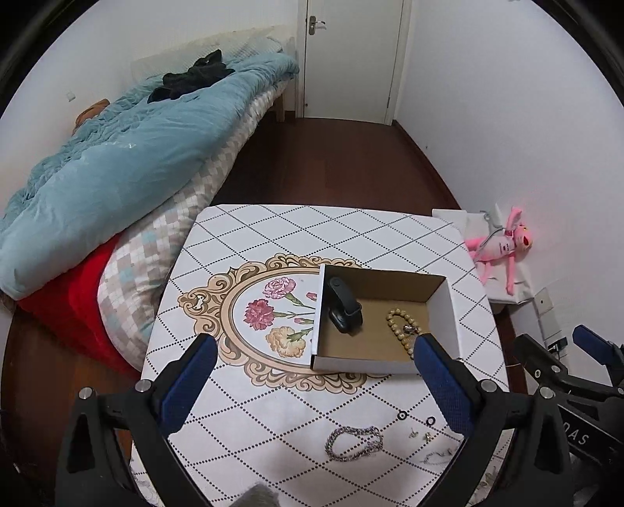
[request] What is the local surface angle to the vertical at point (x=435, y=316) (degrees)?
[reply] 3°
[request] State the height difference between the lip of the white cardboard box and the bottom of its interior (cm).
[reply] 6.9 centimetres
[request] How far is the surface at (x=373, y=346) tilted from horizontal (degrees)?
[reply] 1°
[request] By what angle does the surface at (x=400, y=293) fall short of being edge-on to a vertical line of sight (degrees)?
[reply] 4°
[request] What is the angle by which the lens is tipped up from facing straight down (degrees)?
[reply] 40°
